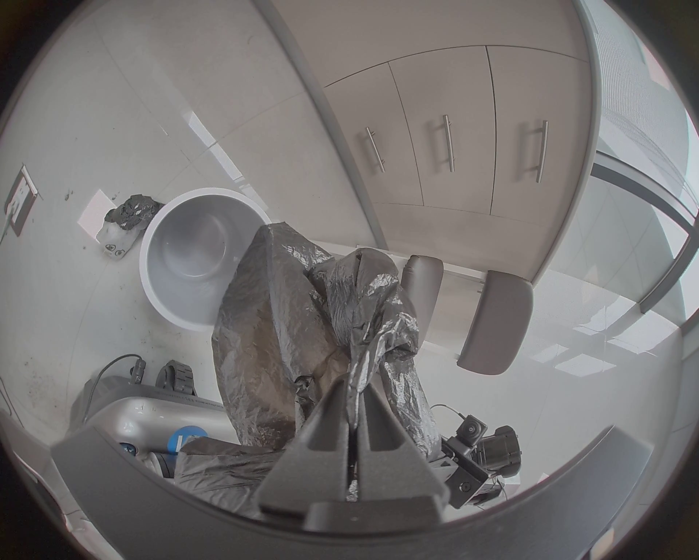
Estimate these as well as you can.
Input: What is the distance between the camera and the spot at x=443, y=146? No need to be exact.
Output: 397 mm
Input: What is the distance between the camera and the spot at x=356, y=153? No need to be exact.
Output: 568 mm
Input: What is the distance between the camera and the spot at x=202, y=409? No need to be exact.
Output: 309 mm
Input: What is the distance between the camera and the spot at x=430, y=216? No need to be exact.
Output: 628 mm
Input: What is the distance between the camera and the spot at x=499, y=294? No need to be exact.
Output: 546 mm
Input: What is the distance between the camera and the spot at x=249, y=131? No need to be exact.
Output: 400 mm
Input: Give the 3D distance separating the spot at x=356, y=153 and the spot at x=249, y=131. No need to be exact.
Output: 345 mm
